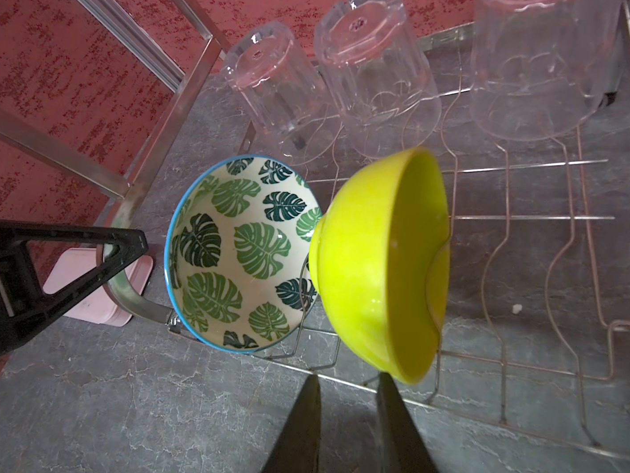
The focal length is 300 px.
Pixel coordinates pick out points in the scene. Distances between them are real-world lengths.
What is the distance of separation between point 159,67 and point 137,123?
121 mm

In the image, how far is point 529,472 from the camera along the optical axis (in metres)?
0.173

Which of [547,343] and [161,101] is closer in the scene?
[547,343]

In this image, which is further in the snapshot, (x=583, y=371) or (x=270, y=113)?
(x=270, y=113)

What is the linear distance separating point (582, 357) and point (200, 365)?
0.329 m

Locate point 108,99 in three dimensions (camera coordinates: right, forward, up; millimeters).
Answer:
(-402, 619, 254)

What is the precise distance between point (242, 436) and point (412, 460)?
0.846ft

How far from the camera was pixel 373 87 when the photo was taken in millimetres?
196

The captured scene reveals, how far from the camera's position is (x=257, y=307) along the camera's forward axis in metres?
0.227

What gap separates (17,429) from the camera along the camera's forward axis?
0.439 m

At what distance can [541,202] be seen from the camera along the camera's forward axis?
22.1 centimetres

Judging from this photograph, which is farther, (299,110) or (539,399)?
(299,110)

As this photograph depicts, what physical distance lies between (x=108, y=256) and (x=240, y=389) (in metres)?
0.162

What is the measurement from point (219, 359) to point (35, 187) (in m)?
0.493

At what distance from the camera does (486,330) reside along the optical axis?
0.210 metres

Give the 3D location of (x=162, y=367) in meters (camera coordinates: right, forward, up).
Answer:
(-0.166, 0.356, -0.134)

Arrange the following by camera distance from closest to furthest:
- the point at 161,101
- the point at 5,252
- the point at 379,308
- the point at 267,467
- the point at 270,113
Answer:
the point at 267,467, the point at 379,308, the point at 5,252, the point at 270,113, the point at 161,101

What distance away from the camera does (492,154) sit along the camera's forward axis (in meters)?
0.256

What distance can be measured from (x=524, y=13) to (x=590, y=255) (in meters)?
0.157

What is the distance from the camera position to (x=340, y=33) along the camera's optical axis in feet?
0.645

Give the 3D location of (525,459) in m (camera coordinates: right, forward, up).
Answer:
(0.129, 0.176, -0.127)

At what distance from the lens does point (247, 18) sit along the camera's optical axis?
1.567 feet

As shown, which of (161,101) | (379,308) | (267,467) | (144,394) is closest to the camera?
(267,467)
